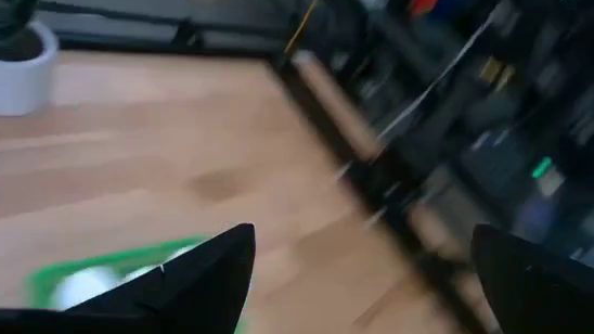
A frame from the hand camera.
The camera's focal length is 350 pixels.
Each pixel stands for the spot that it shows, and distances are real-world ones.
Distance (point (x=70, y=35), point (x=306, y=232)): 17.3 in
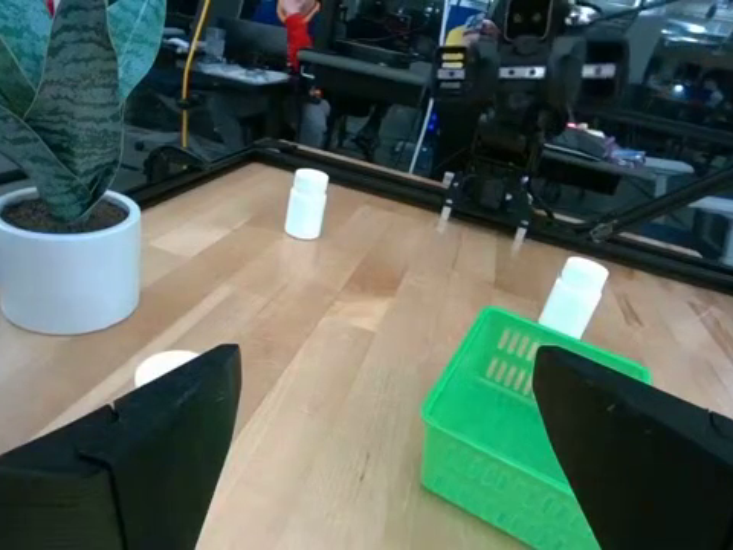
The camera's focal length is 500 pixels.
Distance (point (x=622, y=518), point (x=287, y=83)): 90.0 in
